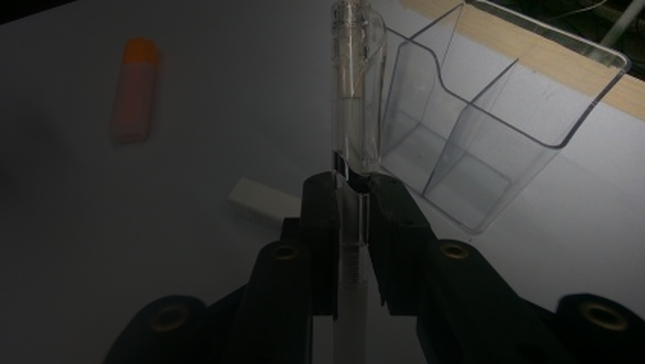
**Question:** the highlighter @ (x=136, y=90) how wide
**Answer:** Approximately 2.9 cm

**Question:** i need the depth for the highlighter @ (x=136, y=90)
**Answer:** Approximately 26.2 cm

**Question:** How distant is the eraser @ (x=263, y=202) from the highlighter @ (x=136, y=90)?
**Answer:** Approximately 15.6 cm

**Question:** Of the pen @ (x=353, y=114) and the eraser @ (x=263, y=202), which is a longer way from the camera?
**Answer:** The eraser

